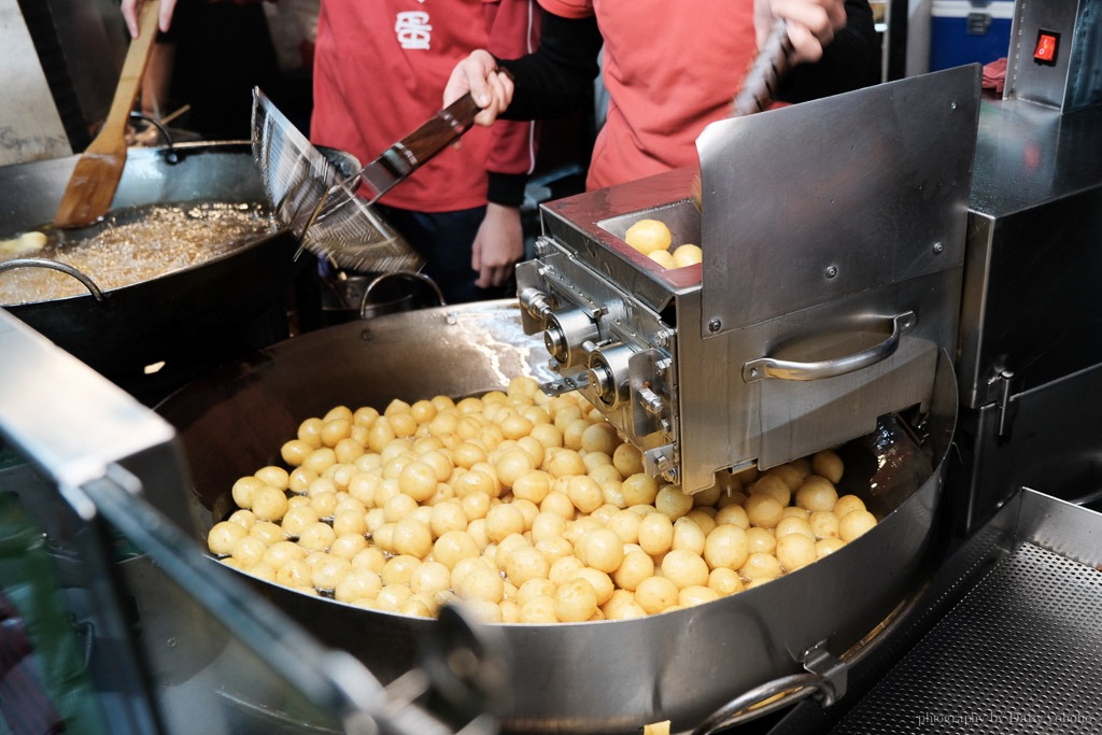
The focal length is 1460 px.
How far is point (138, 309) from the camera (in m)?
1.60
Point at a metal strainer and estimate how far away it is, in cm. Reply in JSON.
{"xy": [319, 198], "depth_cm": 169.8}
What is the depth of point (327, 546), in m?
1.56
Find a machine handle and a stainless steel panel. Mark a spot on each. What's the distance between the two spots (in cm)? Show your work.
Machine handle: at (831, 365), depth ≈ 129.6 cm
Stainless steel panel: at (834, 196), depth ≈ 128.2 cm
Offset across the image ≈ 14.8 cm
Depth offset = 129.6 - 128.2 = 1.4 cm
Total distance = sqrt(offset across the image^2 + depth offset^2) = sqrt(14.8^2 + 1.4^2) = 14.9 cm
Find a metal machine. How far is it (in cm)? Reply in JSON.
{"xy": [768, 282], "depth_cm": 128.1}
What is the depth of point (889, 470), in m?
1.52
